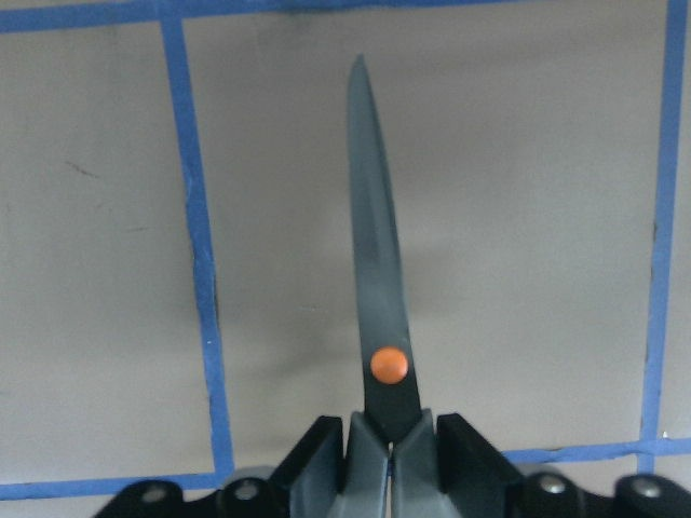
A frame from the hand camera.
The depth gap between pixel (402, 338) and the farther pixel (640, 193) is 10.5 cm.
